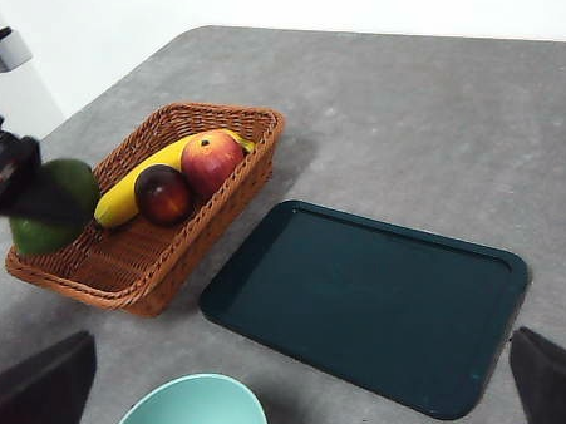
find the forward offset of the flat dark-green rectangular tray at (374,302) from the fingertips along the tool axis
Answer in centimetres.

About 32.3 cm, forward only.

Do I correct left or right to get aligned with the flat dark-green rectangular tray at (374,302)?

For the flat dark-green rectangular tray at (374,302), it's right.

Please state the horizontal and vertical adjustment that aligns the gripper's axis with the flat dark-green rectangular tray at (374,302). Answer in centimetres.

The alignment correction needed for the flat dark-green rectangular tray at (374,302) in the gripper's own frame is 6.2 cm right and 17.9 cm down.

